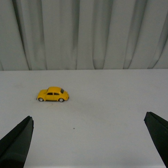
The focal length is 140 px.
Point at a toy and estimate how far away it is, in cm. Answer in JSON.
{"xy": [53, 95], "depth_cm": 47.9}
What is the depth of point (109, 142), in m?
0.38
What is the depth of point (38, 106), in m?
0.51
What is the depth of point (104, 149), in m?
0.36
